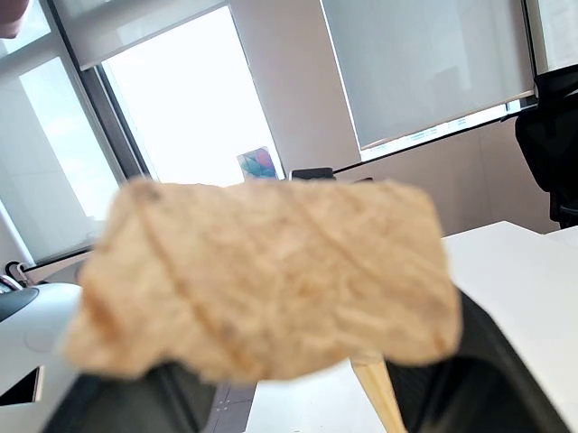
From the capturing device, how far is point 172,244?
0.061 metres

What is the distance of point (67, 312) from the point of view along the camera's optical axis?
0.196 meters

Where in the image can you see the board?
(261, 270)

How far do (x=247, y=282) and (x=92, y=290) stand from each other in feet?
0.105

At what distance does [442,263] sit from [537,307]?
570 mm

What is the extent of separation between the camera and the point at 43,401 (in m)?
0.158

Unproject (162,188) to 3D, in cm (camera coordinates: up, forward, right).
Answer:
(1.0, 6.6, -3.2)

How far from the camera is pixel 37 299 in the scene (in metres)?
0.200

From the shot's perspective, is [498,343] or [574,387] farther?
[574,387]

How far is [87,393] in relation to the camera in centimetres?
5.1

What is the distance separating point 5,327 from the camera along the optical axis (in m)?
0.174

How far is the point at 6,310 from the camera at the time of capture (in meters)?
0.188

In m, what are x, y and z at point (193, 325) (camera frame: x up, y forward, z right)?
(-0.020, 0.056, -0.020)

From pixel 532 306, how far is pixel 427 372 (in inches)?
22.48

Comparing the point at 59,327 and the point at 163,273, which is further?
the point at 59,327

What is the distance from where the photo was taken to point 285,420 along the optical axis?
41.1cm

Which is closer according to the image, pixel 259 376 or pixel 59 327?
pixel 259 376
